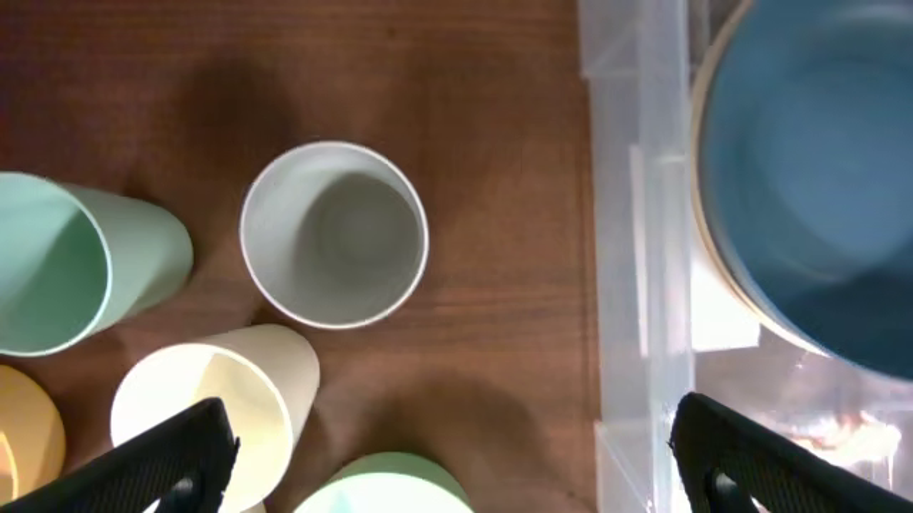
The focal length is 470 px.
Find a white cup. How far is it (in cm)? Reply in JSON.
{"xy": [333, 234], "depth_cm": 27.0}
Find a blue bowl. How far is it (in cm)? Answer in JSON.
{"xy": [813, 170], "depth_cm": 24.4}
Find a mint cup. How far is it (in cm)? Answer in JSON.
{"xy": [57, 264], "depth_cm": 24.4}
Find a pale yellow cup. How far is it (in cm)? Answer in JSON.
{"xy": [261, 426], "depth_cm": 26.4}
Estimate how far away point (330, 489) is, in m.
0.240
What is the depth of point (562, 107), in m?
0.269
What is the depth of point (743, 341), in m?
0.276
